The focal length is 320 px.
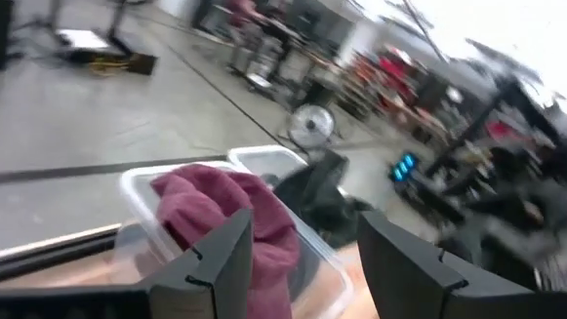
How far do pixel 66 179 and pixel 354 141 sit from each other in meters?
2.895

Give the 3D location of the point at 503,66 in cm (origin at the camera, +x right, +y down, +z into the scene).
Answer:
(254.6, -107.5, 368.2)

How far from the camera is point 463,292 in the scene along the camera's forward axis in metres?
0.057

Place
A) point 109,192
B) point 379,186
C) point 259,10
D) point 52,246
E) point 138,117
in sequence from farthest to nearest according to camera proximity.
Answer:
point 259,10
point 379,186
point 138,117
point 109,192
point 52,246

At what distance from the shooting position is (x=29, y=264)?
31.4cm

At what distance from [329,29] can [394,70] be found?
975mm

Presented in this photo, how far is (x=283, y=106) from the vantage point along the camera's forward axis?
11.496 ft

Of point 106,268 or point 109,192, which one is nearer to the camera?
point 106,268

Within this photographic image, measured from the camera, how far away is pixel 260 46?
3979 mm

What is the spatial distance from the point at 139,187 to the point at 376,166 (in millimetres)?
3307

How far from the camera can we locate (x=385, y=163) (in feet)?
11.774

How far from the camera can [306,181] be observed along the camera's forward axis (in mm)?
528

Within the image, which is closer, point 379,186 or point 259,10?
point 379,186

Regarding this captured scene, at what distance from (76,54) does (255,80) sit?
5.865ft

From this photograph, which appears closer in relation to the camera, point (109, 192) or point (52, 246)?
point (52, 246)

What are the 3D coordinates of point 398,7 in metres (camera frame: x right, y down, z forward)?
(1.444, -1.910, 4.006)

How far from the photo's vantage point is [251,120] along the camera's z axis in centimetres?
284.7

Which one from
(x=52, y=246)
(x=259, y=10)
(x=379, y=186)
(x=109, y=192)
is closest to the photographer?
(x=52, y=246)

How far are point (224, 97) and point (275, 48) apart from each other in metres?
1.316

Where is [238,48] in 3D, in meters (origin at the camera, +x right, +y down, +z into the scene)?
(-0.572, -1.412, 4.044)

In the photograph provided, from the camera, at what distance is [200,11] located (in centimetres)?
420.5

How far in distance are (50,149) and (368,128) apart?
11.531 feet

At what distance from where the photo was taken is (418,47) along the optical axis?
401.1cm
